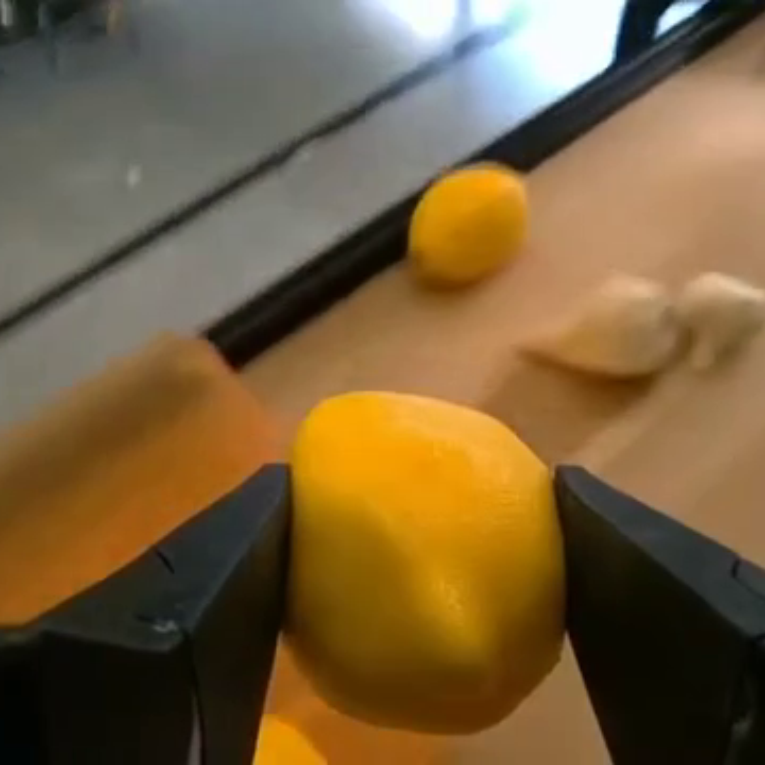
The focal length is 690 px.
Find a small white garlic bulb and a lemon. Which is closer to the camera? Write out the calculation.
Small white garlic bulb: pixel (723, 304), depth ≈ 29.9 cm
Lemon: pixel (468, 222), depth ≈ 33.7 cm
Depths: 29.9 < 33.7
Closer to the camera: small white garlic bulb
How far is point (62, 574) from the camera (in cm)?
29.0
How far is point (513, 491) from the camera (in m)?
0.098
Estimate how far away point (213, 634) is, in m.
0.067
